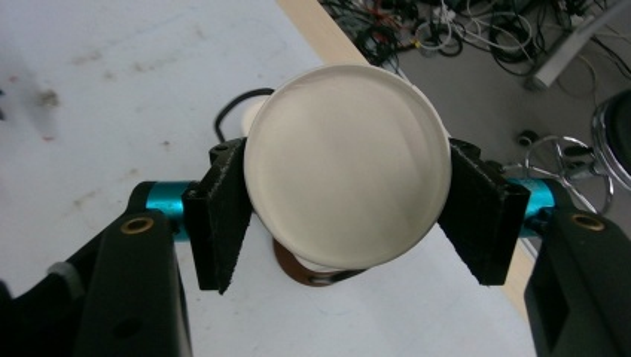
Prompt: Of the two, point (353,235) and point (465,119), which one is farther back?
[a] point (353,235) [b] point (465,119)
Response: [b] point (465,119)

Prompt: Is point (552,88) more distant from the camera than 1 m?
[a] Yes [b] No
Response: [a] Yes

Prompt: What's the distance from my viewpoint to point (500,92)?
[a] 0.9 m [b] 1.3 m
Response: [b] 1.3 m

